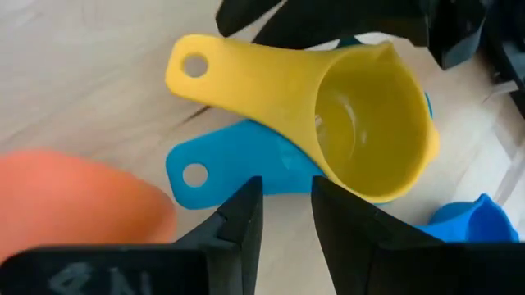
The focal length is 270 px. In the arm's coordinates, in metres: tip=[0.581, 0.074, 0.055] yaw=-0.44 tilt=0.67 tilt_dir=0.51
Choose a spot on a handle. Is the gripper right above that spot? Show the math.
Handle: pixel (243, 152)
Going straight down, the gripper lands at: (274, 192)
Error right in the picture ≈ -0.015 m
Error up in the picture ≈ 0.018 m
Picture right, in the arm's axes = (cos(yaw), sin(yaw)) = (cos(-0.44), sin(-0.44)) = (0.905, -0.426)
Picture up, in the arm's axes = (-sin(yaw), cos(yaw)) = (0.426, 0.905)
Move = error right × picture right + error up × picture up = -0.015 × (0.905, -0.426) + 0.018 × (0.426, 0.905) = (-0.006, 0.023) m
New position = tip + move = (0.581, 0.074) + (-0.006, 0.023) = (0.575, 0.097) m
Length of the move = √((-0.006)² + 0.023²) = 0.024 m
Lined up (within 0.02 m)? 0.024 ≥ 0.02, so no
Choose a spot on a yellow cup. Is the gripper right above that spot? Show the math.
Yellow cup: pixel (338, 97)
Going straight down, the gripper lands at: (274, 192)
Error right in the picture ≈ 0.059 m
Error up in the picture ≈ 0.061 m
Picture right, in the arm's axes = (cos(yaw), sin(yaw)) = (cos(-0.44), sin(-0.44)) = (0.905, -0.426)
Picture up, in the arm's axes = (-sin(yaw), cos(yaw)) = (0.426, 0.905)
Move = error right × picture right + error up × picture up = 0.059 × (0.905, -0.426) + 0.061 × (0.426, 0.905) = (0.079, 0.030) m
New position = tip + move = (0.581, 0.074) + (0.079, 0.030) = (0.660, 0.104) m
Length of the move = √(0.079² + 0.030²) = 0.085 m
Lined up (within 0.02 m)? 0.085 ≥ 0.02, so no
